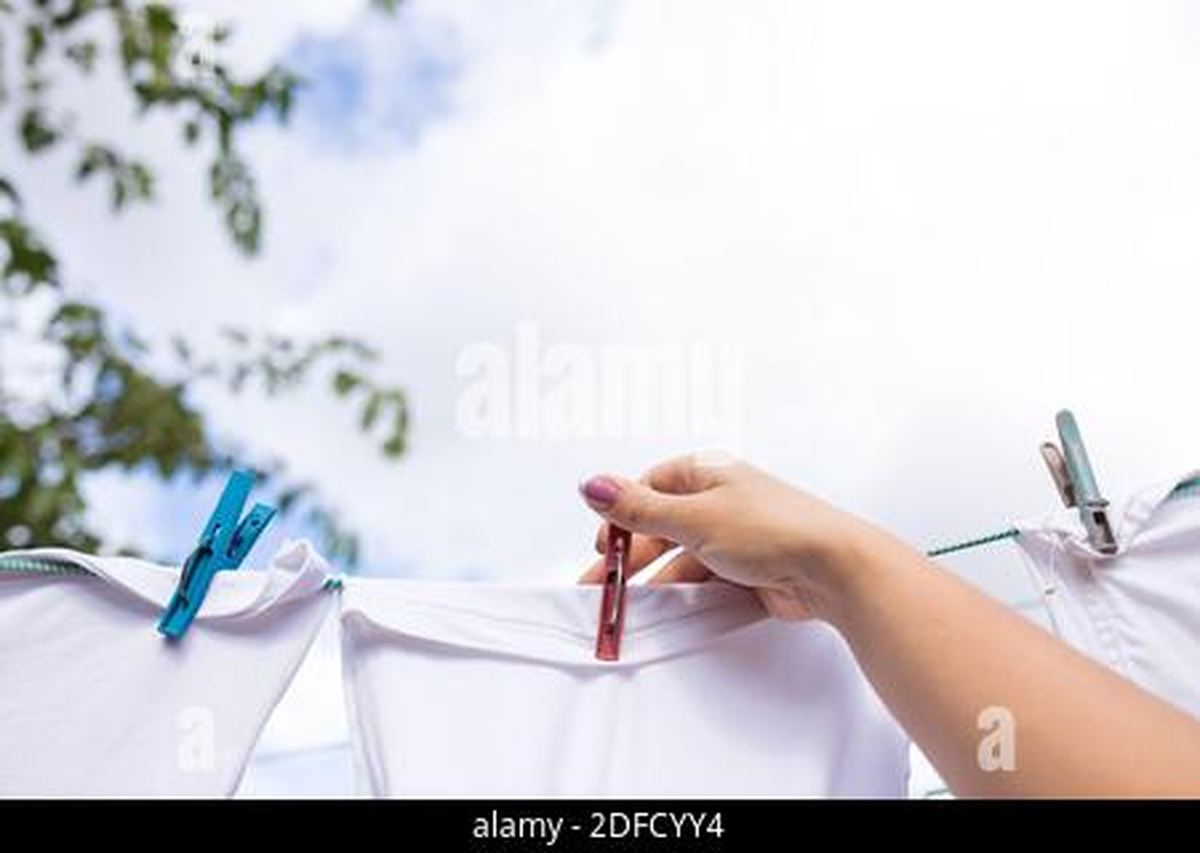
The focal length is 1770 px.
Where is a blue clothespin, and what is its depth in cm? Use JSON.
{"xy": [217, 553], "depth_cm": 88.3}
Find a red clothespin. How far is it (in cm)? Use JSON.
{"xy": [614, 595], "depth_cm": 88.9}
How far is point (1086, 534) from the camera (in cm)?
89.3
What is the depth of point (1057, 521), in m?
0.902
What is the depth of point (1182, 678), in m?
0.861
